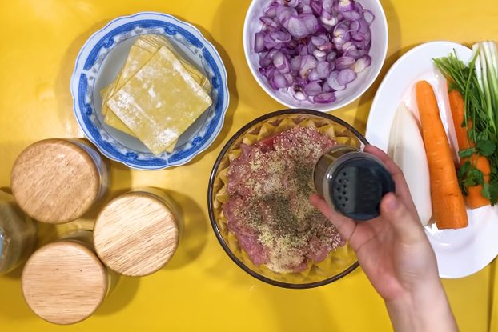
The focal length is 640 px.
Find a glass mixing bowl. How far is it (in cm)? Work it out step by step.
Pixel: (221, 196)
Opposite edges: (274, 113), (283, 286)
Span in the image = sqrt((283 - 274)^2 + (286 - 113)^2) = 173 px
Physical span: about 20.3 cm
Depth = focal length * physical span / span in the image = 640 * 20.3 / 173 = 75.1 cm
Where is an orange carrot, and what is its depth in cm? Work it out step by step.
Pixel: (439, 162)
Opposite edges: (421, 81), (453, 228)
Span in the image = sqrt((453 - 421)^2 + (228 - 81)^2) = 150 px
Physical span: about 18.5 cm
Depth = focal length * physical span / span in the image = 640 * 18.5 / 150 = 78.9 cm
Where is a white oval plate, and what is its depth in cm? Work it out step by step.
Pixel: (379, 125)
Opposite edges: (406, 53), (479, 269)
Span in the image = sqrt((479 - 406)^2 + (269 - 53)^2) = 228 px
Physical span: about 28.3 cm
Depth = focal length * physical span / span in the image = 640 * 28.3 / 228 = 79.4 cm
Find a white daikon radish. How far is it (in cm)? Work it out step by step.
Pixel: (411, 159)
Opposite edges: (399, 105), (427, 223)
Span in the image = sqrt((427 - 399)^2 + (223 - 105)^2) = 121 px
Physical span: about 14.8 cm
Depth = focal length * physical span / span in the image = 640 * 14.8 / 121 = 78.3 cm
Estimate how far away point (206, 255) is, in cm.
81.0
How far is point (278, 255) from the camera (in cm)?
72.3
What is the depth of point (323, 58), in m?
0.763
